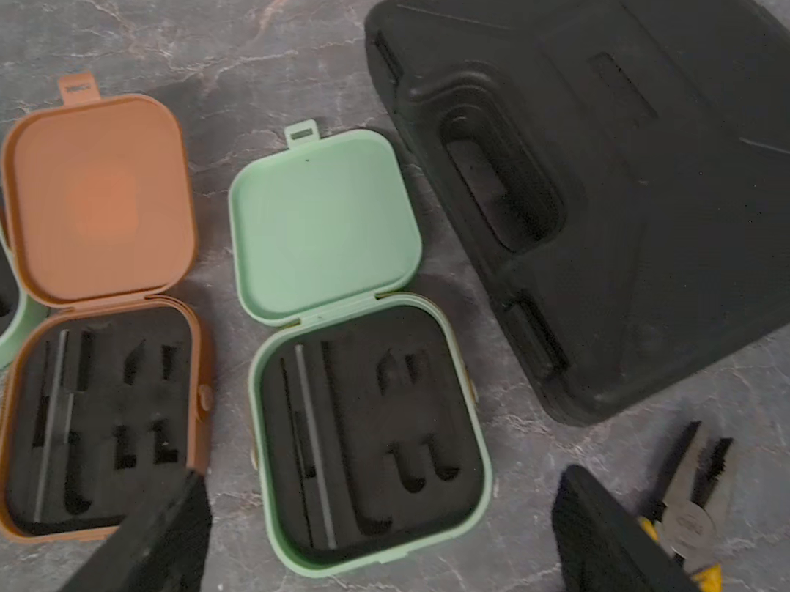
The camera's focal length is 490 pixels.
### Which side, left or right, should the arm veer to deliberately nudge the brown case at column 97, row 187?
left

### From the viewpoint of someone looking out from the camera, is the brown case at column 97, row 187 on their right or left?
left

